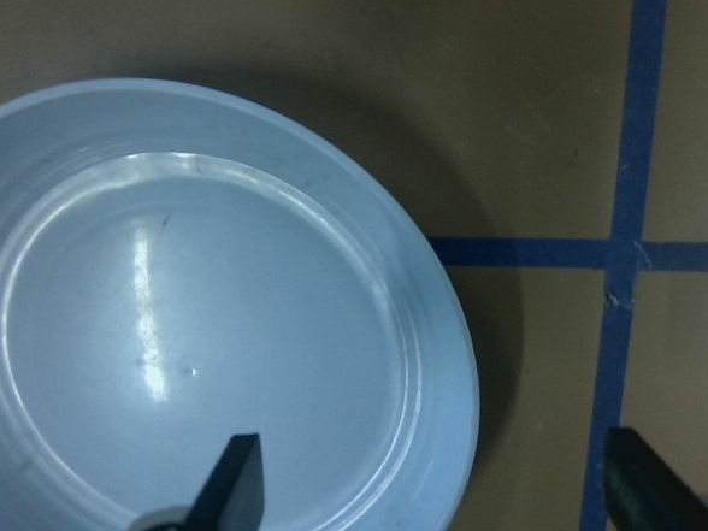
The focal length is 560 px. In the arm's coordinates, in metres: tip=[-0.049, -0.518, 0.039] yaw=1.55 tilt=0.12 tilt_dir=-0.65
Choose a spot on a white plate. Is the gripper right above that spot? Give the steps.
White plate: at (212, 281)
Going straight down, the gripper lands at: (430, 404)
Offset right in the picture: about -0.074 m
Offset up in the picture: about 0.040 m
Picture right, in the arm's axes = (cos(yaw), sin(yaw)) = (cos(1.55), sin(1.55)) = (0.021, 1.000)
Picture up, in the arm's axes = (-sin(yaw), cos(yaw)) = (-1.000, 0.021)
Move = offset right * picture right + offset up * picture up = -0.074 * (0.021, 1.000) + 0.040 * (-1.000, 0.021) = (-0.042, -0.073) m
Goal = tip + move = (-0.049, -0.518) + (-0.042, -0.073) = (-0.091, -0.591) m
Distance to move = sqrt((-0.042)^2 + (-0.073)^2) = 0.084 m
Lined up (within 0.02 m)? 0.084 >= 0.02, so no
